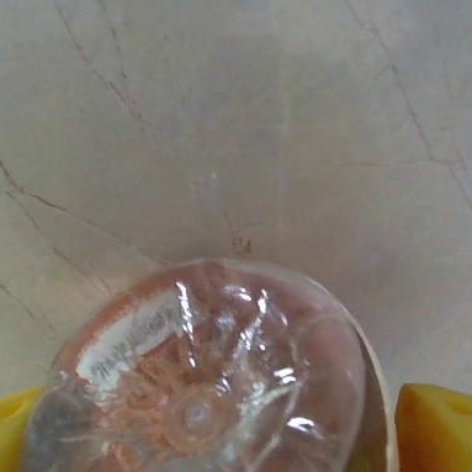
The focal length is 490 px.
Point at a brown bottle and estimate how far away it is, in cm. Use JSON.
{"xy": [195, 362], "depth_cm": 7.4}
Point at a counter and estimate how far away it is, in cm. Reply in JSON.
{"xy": [330, 79], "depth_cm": 7.9}
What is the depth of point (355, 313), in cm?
11.0
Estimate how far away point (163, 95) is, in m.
0.077
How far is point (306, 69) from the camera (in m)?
0.078
